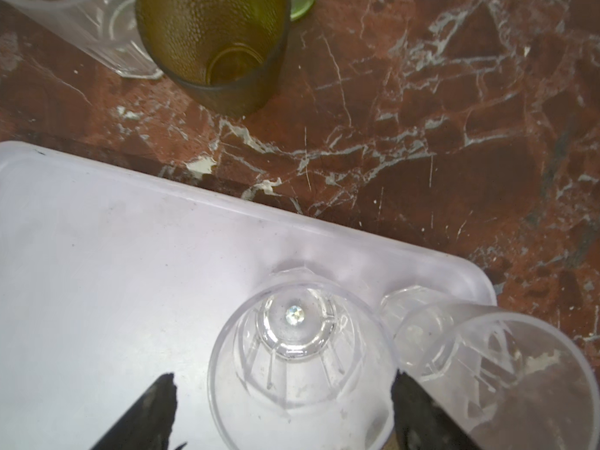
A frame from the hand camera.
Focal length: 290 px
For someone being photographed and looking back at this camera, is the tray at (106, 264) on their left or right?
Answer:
right
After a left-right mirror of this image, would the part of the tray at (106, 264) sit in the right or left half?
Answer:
right
